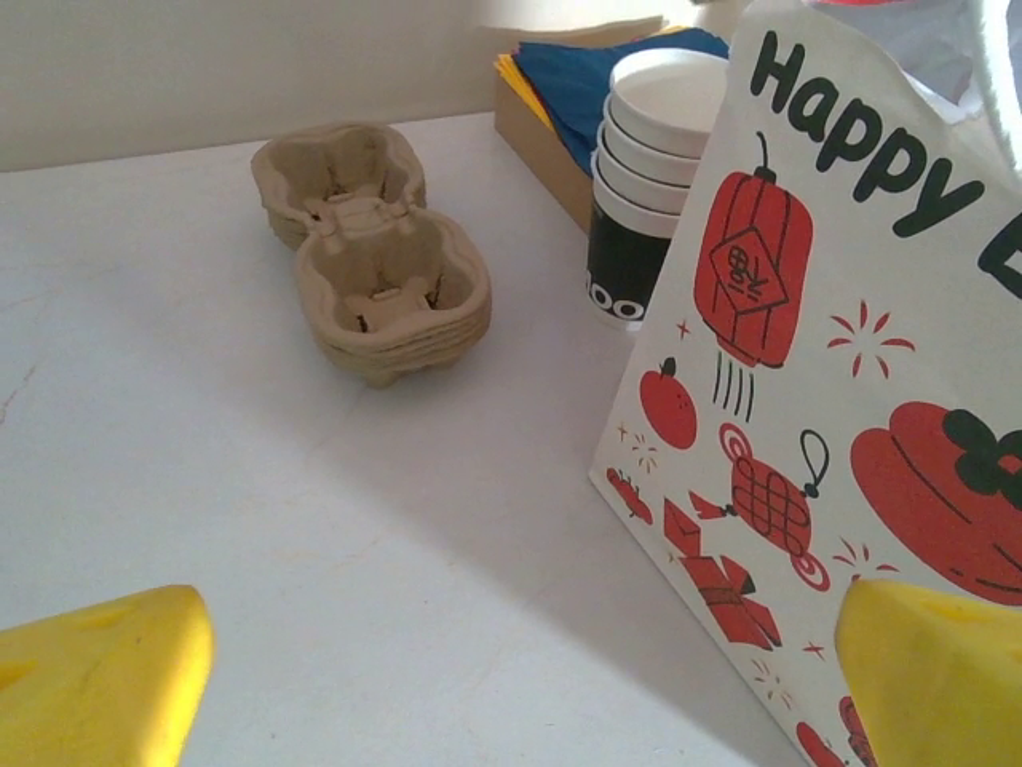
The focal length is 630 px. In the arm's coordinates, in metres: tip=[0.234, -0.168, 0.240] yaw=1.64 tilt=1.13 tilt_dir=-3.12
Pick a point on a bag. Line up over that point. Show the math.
Bag: pixel (815, 430)
Spot straight below the gripper: below the picture
Offset right in the picture ≈ 0.097 m
Offset up in the picture ≈ 0.078 m
Picture right, in the arm's axes = (cos(yaw), sin(yaw)) = (cos(1.64), sin(1.64)) = (-0.069, 0.998)
Picture up, in the arm's axes = (-sin(yaw), cos(yaw)) = (-0.998, -0.069)
Move = offset right × picture right + offset up × picture up = 0.097 × (-0.069, 0.998) + 0.078 × (-0.998, -0.069) = (-0.085, 0.091) m
Target = tip + move = (0.234, -0.168) + (-0.085, 0.091) = (0.149, -0.077) m
Length of the move = √((-0.085)² + 0.091²) = 0.125 m
Already lined up (within 0.02 m)? 0.125 ≥ 0.02, so no
